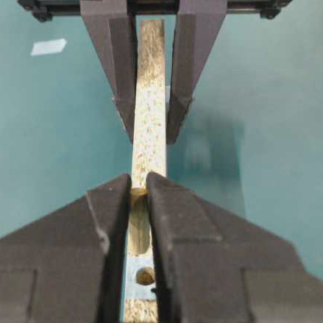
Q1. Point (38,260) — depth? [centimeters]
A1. ~7.8cm

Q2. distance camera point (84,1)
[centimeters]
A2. ~24.5cm

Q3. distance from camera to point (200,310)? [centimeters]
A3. ~7.0cm

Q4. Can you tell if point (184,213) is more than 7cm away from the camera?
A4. yes

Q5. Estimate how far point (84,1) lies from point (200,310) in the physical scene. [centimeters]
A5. ~20.9cm

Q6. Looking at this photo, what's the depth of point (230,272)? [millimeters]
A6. ~78mm

